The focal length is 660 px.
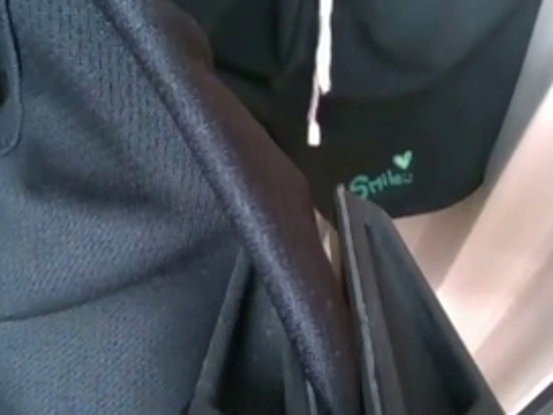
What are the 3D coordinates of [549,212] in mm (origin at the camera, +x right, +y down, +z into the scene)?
(337, 7, 809)

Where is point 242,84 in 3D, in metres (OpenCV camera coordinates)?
(-0.027, -0.100, 0.548)

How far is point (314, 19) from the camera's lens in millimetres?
533

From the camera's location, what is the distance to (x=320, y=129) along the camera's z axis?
2.081 ft

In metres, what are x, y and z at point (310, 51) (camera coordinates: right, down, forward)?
(0.029, -0.129, 0.557)

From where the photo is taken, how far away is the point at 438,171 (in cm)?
78.3

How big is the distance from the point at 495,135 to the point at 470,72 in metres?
0.140

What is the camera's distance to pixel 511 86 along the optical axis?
0.706m

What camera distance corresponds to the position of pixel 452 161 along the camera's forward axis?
77.6 centimetres

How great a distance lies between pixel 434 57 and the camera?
587 millimetres

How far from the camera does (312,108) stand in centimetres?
60.2

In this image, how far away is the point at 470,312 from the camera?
3.232 ft

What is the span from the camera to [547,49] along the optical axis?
66.2 cm
